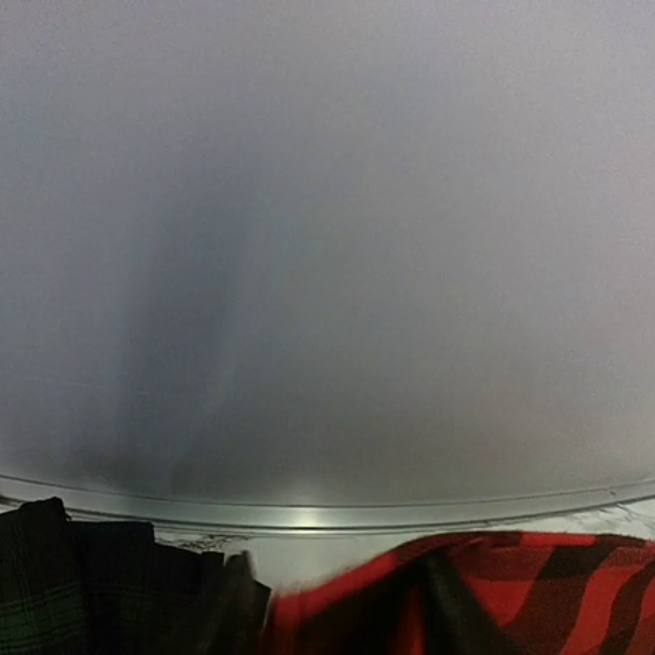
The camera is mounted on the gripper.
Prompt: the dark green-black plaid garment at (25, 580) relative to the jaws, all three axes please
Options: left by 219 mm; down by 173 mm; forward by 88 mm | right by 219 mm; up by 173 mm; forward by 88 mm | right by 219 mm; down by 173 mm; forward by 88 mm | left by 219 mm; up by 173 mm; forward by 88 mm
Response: left by 219 mm; down by 173 mm; forward by 88 mm

